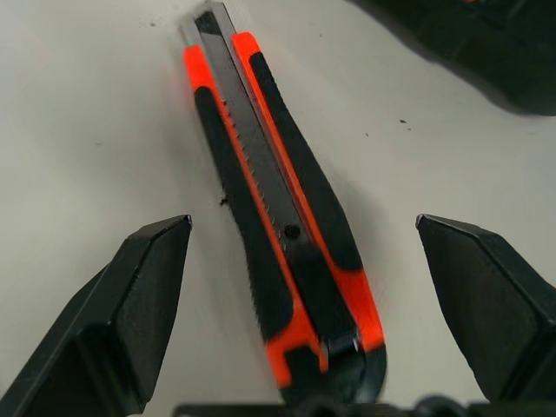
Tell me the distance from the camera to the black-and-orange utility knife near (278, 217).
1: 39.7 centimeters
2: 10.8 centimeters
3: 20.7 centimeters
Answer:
2
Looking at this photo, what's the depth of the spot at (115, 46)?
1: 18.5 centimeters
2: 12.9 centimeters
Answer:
2
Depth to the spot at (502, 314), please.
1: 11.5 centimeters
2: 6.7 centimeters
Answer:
2
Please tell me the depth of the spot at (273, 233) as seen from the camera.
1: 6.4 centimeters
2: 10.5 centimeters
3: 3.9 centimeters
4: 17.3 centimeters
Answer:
2
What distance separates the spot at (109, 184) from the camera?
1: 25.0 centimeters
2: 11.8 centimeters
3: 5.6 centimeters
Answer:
2
